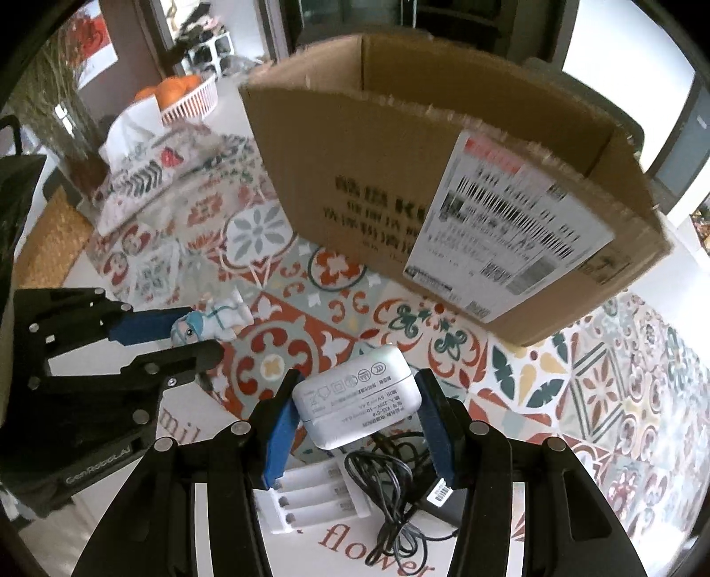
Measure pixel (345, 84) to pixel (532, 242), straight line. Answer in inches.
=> about 8.2 in
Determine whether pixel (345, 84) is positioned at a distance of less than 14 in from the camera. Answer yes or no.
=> yes
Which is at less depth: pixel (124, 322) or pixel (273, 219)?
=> pixel (124, 322)
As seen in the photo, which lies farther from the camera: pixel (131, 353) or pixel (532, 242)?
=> pixel (131, 353)
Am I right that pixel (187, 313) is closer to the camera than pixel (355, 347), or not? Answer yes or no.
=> yes
